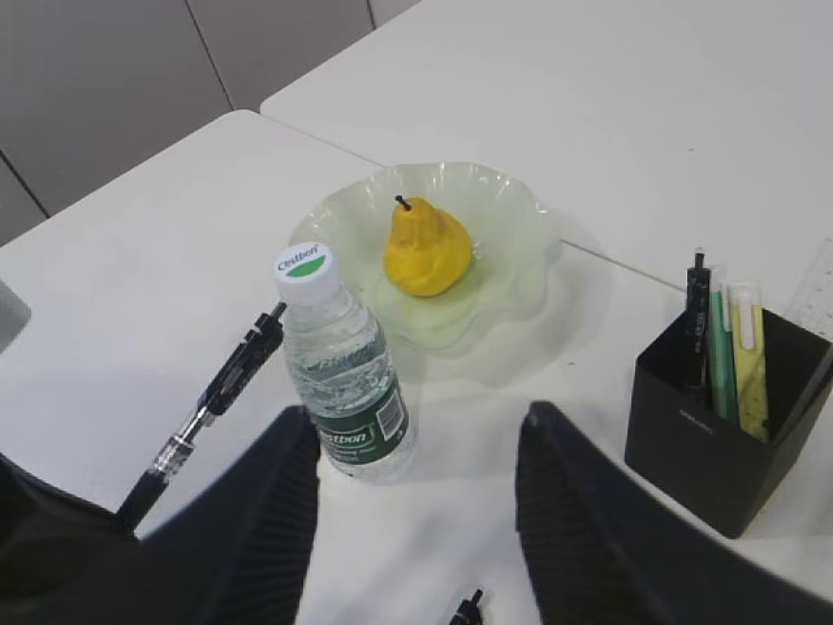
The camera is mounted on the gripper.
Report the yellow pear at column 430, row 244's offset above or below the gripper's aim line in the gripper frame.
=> down: 0.100 metres
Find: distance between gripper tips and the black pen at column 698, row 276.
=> around 0.267 metres
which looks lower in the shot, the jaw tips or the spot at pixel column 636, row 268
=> the jaw tips
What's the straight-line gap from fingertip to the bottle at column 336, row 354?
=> around 0.222 metres
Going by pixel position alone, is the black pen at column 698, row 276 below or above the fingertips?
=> above
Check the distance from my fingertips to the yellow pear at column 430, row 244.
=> around 0.377 metres
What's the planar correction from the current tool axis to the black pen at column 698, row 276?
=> right: 0.155 metres, down: 0.062 metres
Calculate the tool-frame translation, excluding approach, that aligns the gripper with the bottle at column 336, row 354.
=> left: 0.037 metres, down: 0.099 metres
